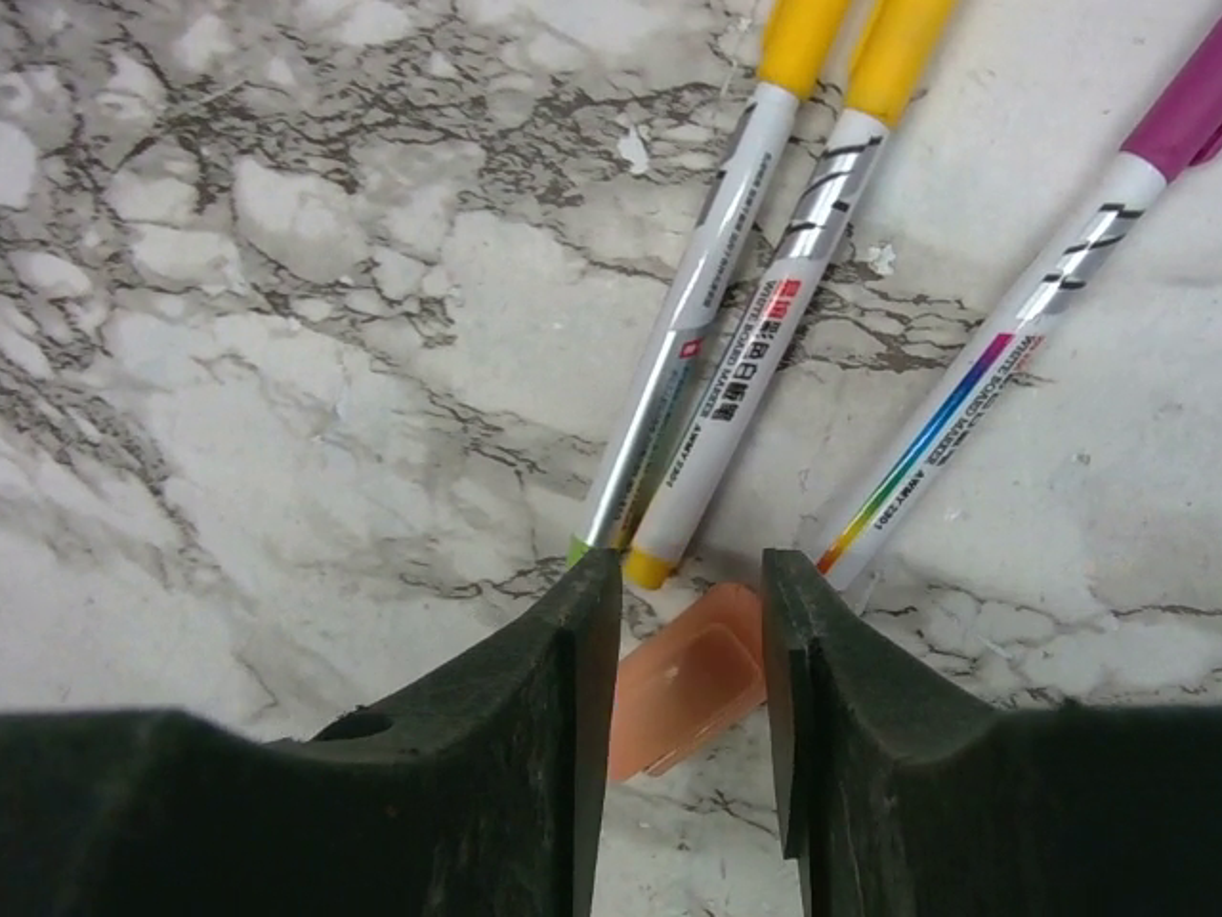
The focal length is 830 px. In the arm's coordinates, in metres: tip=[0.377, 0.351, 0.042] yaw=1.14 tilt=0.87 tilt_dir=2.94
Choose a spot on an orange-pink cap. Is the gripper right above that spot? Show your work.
Orange-pink cap: at (690, 684)
Spot straight below the gripper: (727, 548)
Error right in the picture ≈ -0.003 m
Error up in the picture ≈ -0.023 m
Picture right, in the arm's axes = (cos(yaw), sin(yaw)) = (cos(1.14), sin(1.14)) = (0.418, 0.909)
Picture up, in the arm's axes = (-sin(yaw), cos(yaw)) = (-0.909, 0.418)
Move = error right * picture right + error up * picture up = -0.003 * (0.418, 0.909) + (-0.023) * (-0.909, 0.418) = (0.020, -0.012) m
Target = tip + move = (0.377, 0.351) + (0.020, -0.012) = (0.397, 0.339) m
Distance to move = sqrt(0.020^2 + (-0.012)^2) = 0.023 m
Lined up (within 0.02 m)? 0.023 >= 0.02, so no
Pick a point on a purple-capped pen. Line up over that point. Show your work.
Purple-capped pen: at (1033, 316)
Spot straight below the gripper: (727, 548)
Error right in the picture ≈ 0.059 m
Error up in the picture ≈ 0.045 m
Picture right, in the arm's axes = (cos(yaw), sin(yaw)) = (cos(1.14), sin(1.14)) = (0.418, 0.909)
Picture up, in the arm's axes = (-sin(yaw), cos(yaw)) = (-0.909, 0.418)
Move = error right * picture right + error up * picture up = 0.059 * (0.418, 0.909) + 0.045 * (-0.909, 0.418) = (-0.016, 0.072) m
Target = tip + move = (0.377, 0.351) + (-0.016, 0.072) = (0.361, 0.423) m
Distance to move = sqrt((-0.016)^2 + 0.072^2) = 0.074 m
Lined up before moving (within 0.02 m)? 0.074 >= 0.02, so no
